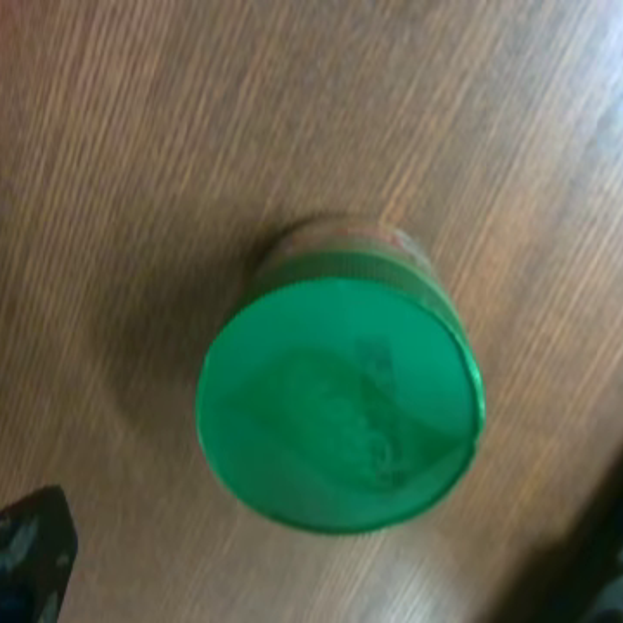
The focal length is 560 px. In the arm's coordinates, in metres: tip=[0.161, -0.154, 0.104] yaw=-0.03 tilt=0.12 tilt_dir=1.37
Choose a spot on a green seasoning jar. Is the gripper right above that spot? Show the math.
Green seasoning jar: pixel (338, 404)
Where the gripper would land: (367, 420)
Error right in the image ≈ -0.006 m
Error up in the image ≈ 0.005 m
Image right, in the arm's axes = (cos(yaw), sin(yaw)) = (cos(-0.03), sin(-0.03)) = (1.000, -0.030)
Image up, in the arm's axes = (-sin(yaw), cos(yaw)) = (0.030, 1.000)
Move = error right * image right + error up * image up = -0.006 * (1.000, -0.030) + 0.005 * (0.030, 1.000) = (-0.006, 0.005) m
Target = tip + move = (0.161, -0.154) + (-0.006, 0.005) = (0.155, -0.149) m
Length of the move = sqrt((-0.006)^2 + 0.005^2) = 0.008 m
Lined up (within 0.02 m)? 0.008 < 0.02, so yes
